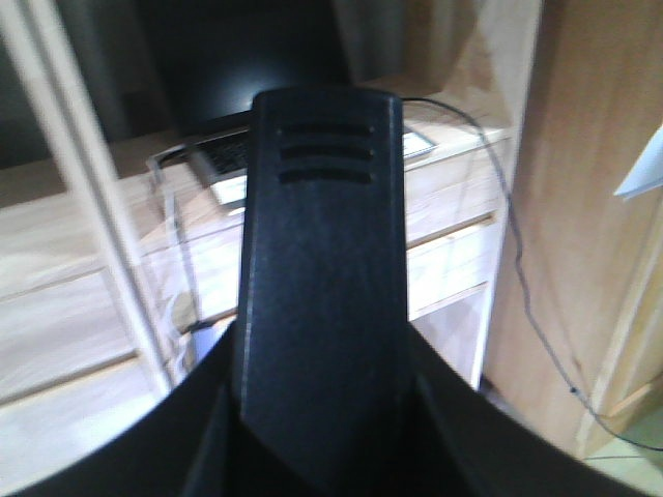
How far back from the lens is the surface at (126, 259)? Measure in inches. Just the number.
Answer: 24.5
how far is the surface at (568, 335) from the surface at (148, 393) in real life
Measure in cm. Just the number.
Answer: 80.1
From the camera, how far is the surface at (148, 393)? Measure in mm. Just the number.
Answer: 740
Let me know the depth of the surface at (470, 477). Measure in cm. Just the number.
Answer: 6.7
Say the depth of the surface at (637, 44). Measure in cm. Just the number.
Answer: 73.4
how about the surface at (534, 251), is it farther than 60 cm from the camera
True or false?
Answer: true
